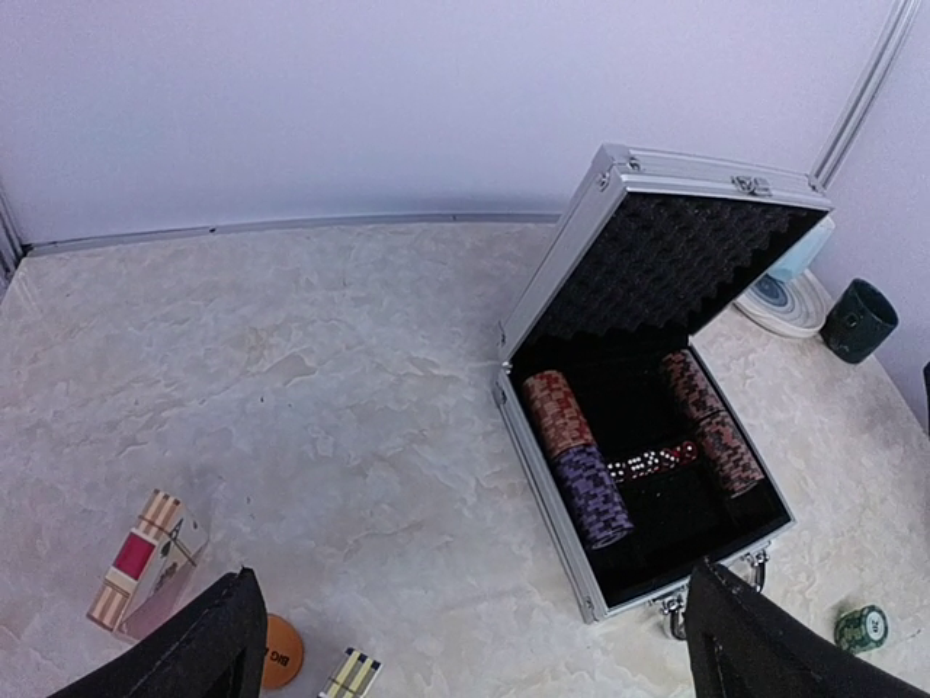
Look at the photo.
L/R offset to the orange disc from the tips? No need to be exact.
115 mm to the left

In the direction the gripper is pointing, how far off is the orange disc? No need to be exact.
About 98 mm

